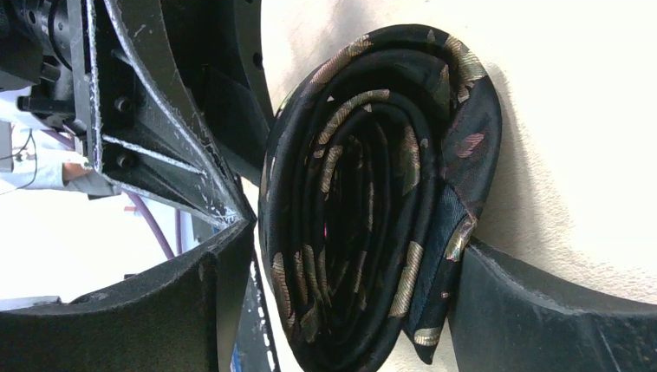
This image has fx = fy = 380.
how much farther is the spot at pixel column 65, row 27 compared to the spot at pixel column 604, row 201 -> About 83 mm
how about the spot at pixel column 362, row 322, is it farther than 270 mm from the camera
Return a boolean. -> False
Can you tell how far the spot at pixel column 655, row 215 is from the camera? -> About 93 mm
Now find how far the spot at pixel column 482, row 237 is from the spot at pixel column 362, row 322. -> About 53 mm
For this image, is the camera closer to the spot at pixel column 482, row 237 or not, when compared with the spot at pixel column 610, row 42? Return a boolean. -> False
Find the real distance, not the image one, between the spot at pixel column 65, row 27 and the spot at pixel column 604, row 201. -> About 235 mm
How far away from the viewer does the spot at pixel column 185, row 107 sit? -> About 162 mm
